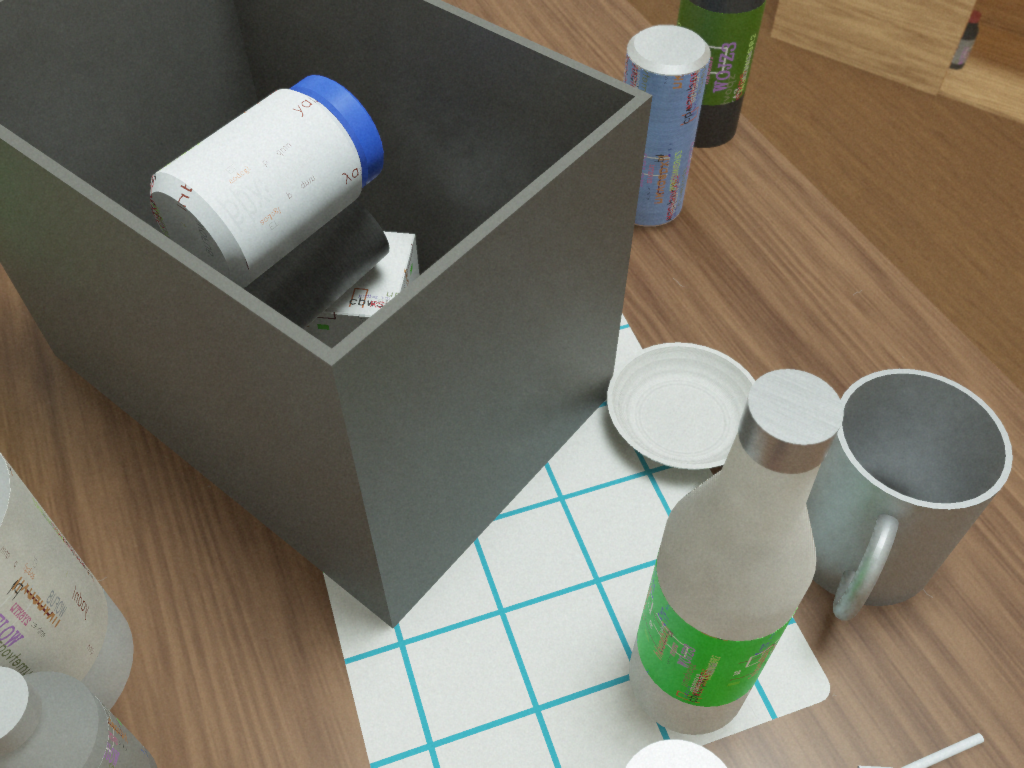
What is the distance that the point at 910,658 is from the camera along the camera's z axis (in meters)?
0.49

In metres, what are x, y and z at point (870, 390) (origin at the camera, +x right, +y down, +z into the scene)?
(0.183, 0.003, 0.484)

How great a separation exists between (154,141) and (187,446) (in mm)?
195

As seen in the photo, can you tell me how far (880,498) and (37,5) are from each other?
0.48 m

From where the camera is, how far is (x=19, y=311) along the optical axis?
638mm

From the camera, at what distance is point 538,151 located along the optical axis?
486 millimetres

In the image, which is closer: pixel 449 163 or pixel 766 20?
pixel 449 163

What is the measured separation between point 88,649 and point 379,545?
0.14 meters

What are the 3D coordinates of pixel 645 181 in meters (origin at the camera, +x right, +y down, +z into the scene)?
(0.092, -0.140, 0.654)

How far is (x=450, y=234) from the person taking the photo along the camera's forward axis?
0.59 meters

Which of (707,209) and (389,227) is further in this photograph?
(707,209)

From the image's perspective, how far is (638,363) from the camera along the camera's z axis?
0.59 metres

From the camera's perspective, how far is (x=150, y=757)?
45.0cm

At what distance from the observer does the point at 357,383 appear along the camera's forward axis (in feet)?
1.13

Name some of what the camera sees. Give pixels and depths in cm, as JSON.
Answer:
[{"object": "mug", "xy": [915, 459], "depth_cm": 52.0}, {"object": "jar", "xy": [268, 178], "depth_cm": 41.5}]

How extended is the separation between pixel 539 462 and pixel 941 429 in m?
0.22

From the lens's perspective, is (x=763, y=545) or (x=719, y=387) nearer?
(x=763, y=545)

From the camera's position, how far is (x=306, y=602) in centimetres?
50.8
